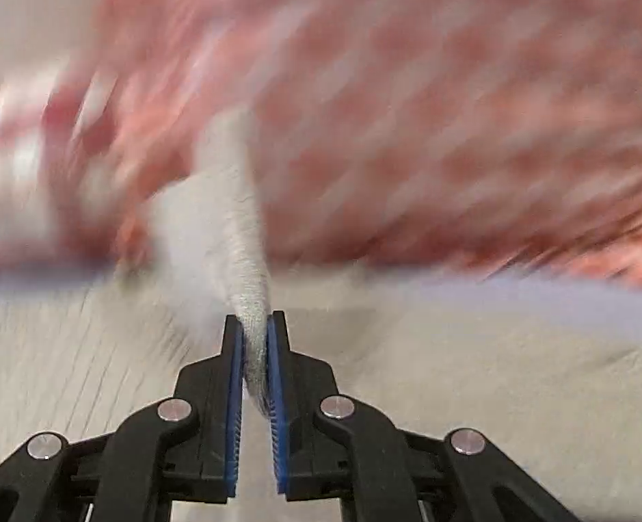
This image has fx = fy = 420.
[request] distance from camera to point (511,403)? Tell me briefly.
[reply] Along the camera's viewing axis, point (511,403) is 22.2 cm out.
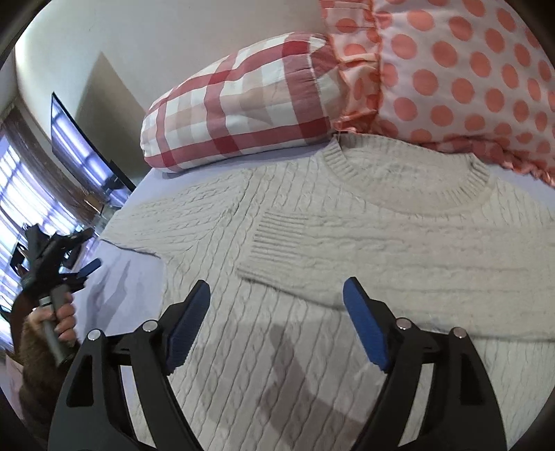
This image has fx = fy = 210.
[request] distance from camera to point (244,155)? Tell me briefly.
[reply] Along the camera's viewing axis, point (244,155) is 31.9 cm out.
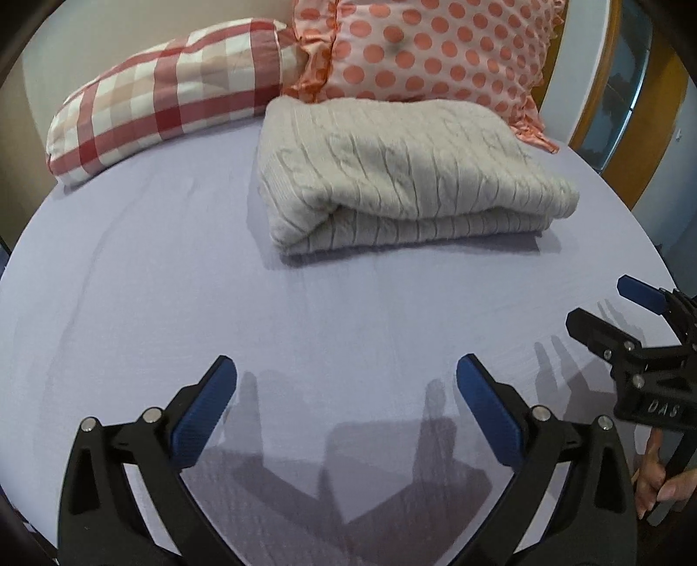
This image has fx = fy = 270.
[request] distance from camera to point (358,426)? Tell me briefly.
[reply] Along the camera's viewing axis, point (358,426) is 10.7 cm out.
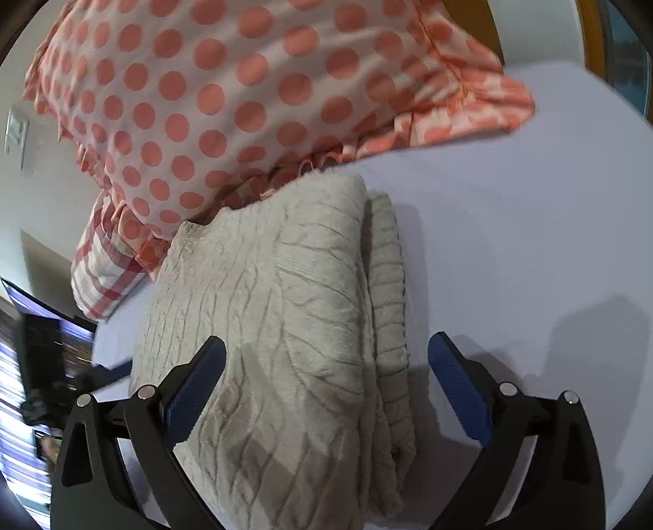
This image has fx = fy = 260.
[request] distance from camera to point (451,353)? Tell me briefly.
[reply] Along the camera's viewing axis, point (451,353) is 8.7 cm out.
